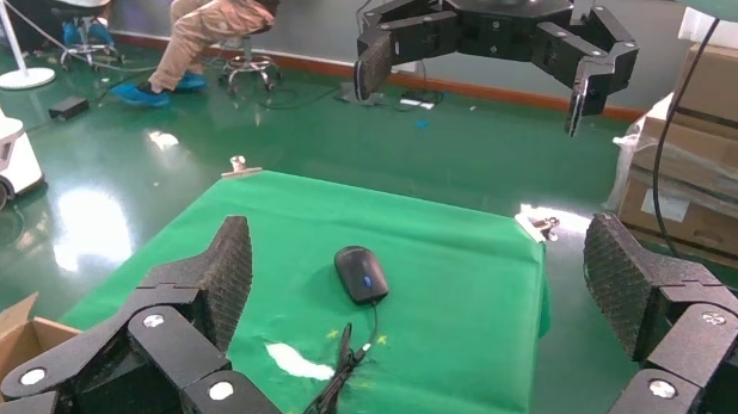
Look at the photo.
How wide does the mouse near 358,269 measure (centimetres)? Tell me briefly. Maybe 5.9cm.
